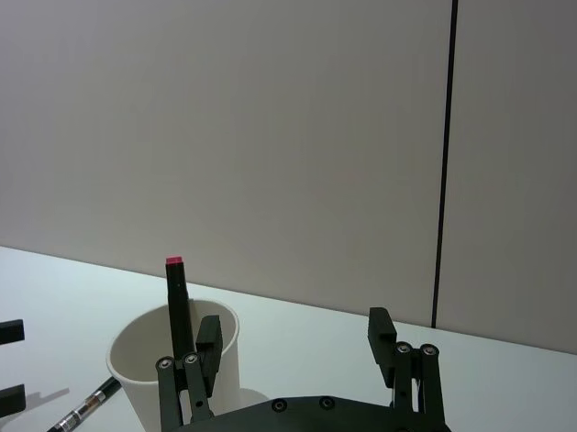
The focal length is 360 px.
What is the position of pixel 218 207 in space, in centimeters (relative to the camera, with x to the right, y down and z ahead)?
(-8.9, -1.1, 46.2)

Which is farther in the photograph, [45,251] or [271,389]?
[45,251]

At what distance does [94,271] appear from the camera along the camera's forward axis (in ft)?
1.907

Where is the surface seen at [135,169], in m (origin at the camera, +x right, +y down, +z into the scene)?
(-0.211, -0.065, 0.495)

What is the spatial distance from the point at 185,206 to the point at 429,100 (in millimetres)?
325

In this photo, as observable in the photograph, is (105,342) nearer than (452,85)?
No

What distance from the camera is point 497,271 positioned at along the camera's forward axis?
13.59 inches

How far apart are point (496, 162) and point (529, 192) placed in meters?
0.037

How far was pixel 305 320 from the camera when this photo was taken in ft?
1.388

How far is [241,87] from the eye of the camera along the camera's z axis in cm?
38.0

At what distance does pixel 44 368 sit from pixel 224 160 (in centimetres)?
31.0

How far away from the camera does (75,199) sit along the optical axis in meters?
0.575

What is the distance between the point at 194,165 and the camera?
1.480 ft

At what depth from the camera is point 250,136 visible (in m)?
0.400

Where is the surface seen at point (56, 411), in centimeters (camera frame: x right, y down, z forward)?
(-22.6, 19.0, 34.7)

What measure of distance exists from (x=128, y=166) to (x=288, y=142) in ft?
0.817

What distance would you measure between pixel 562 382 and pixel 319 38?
37.4cm

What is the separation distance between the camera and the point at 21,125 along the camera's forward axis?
1.814 feet

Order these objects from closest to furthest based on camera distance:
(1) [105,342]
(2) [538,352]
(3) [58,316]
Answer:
(2) [538,352]
(1) [105,342]
(3) [58,316]

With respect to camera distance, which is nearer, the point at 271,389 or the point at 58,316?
the point at 271,389

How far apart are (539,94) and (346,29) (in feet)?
0.532

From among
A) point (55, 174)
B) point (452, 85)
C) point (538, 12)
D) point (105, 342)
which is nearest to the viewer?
point (538, 12)

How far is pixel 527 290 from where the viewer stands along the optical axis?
1.118 ft
